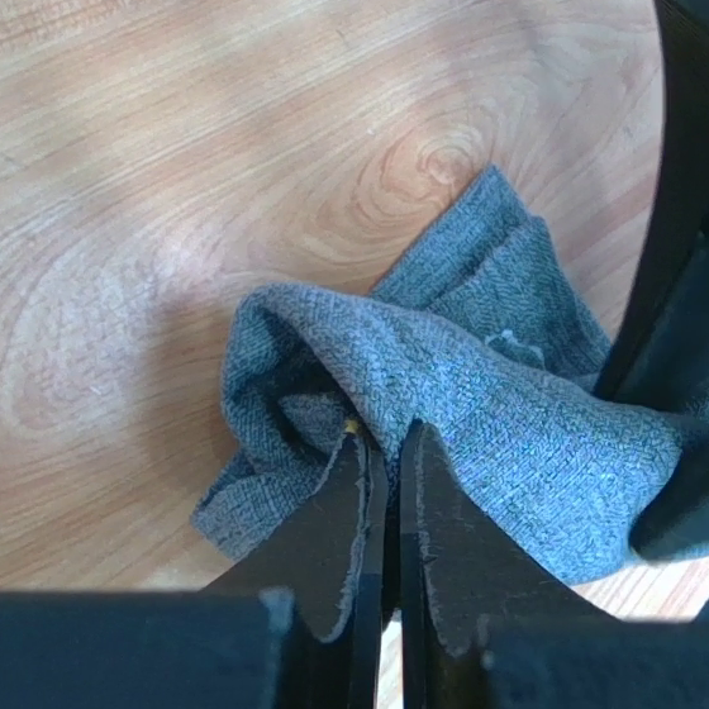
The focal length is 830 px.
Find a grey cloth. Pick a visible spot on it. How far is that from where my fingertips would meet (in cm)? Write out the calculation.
Where the fingertips would meet: at (394, 448), depth ≈ 14.9 cm
Grey cloth: at (469, 350), depth ≈ 16.9 cm
Ahead = object depth - fingertip depth = 16.9 - 14.9 = 2.0 cm
Right of the fingertips ≈ 1.5 cm
Down from the fingertips ≈ -1.8 cm
Straight-line distance = √(ahead² + right² + down²) = √(2.0² + 1.5² + (-1.8)²) = 3.1 cm
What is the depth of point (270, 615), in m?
0.033
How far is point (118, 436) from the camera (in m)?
0.162
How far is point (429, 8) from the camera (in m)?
0.213
